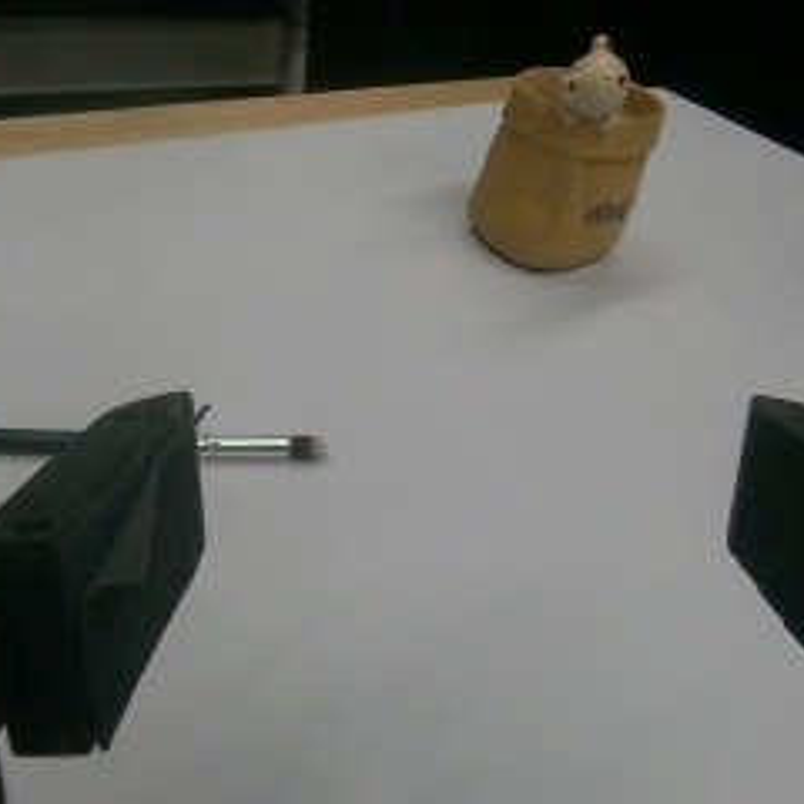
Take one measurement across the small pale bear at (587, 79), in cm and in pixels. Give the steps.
True size ~ 2.8 cm
Opposite edges: (564, 74), (629, 90)
Size in pixels = sqrt((629 - 564)**2 + (90 - 74)**2) = 67 px
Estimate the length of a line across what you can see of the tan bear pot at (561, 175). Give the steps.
True size ~ 7.4 cm
Opposite edges: (492, 146), (634, 195)
Size in pixels = sqrt((634 - 492)**2 + (195 - 146)**2) = 150 px
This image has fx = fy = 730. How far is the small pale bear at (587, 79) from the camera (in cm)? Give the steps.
Depth = focal length * true size / size in pixels = 730 * 2.8 / 67 = 30.5 cm
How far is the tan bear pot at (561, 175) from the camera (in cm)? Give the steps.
Depth = focal length * true size / size in pixels = 730 * 7.4 / 150 = 36.0 cm
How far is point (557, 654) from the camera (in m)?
0.204
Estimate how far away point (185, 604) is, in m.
0.198
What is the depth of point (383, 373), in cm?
28.7
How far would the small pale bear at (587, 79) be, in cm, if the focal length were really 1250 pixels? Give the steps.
Depth = focal length * true size / size in pixels = 1250 * 2.8 / 67 = 52.2 cm
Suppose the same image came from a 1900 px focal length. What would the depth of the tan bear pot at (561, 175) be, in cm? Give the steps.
Depth = focal length * true size / size in pixels = 1900 * 7.4 / 150 = 93.7 cm
